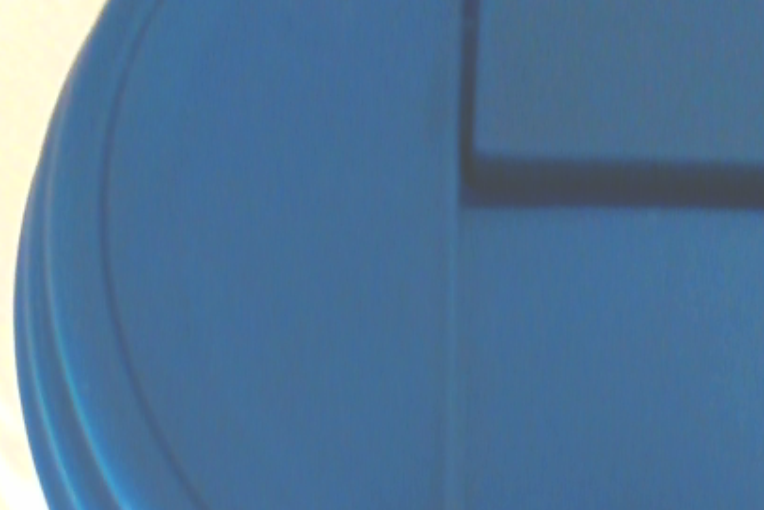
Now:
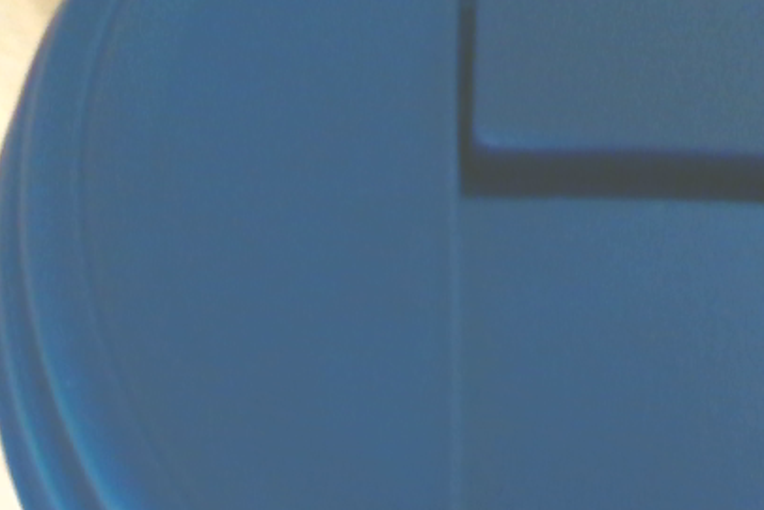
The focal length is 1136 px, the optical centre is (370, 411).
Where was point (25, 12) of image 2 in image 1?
out of view
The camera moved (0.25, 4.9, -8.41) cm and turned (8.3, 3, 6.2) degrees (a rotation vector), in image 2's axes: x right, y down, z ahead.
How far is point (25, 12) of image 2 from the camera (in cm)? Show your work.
Same point in image 1: out of view, so can't triangulate
Estimated depth ≈ 37.3 cm
